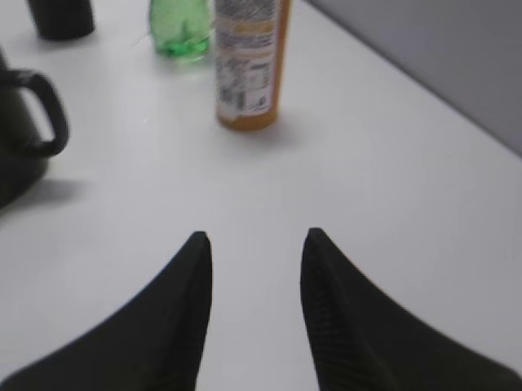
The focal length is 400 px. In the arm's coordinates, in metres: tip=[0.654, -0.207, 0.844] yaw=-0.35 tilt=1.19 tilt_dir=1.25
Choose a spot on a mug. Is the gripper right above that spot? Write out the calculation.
Mug: pixel (24, 152)
Where the gripper would land: (268, 362)
Offset right in the picture ≈ -0.136 m
Offset up in the picture ≈ 0.109 m
Picture right, in the arm's axes = (cos(yaw), sin(yaw)) = (cos(-0.35), sin(-0.35)) = (0.939, -0.343)
Picture up, in the arm's axes = (-sin(yaw), cos(yaw)) = (0.343, 0.939)
Move = offset right · picture right + offset up · picture up = -0.136 · (0.939, -0.343) + 0.109 · (0.343, 0.939) = (-0.090, 0.149) m
Target = tip + move = (0.654, -0.207) + (-0.090, 0.149) = (0.564, -0.058) m
Length of the move = √((-0.090)² + 0.149²) = 0.174 m
Lined up (within 0.02 m)? 0.174 ≥ 0.02, so no
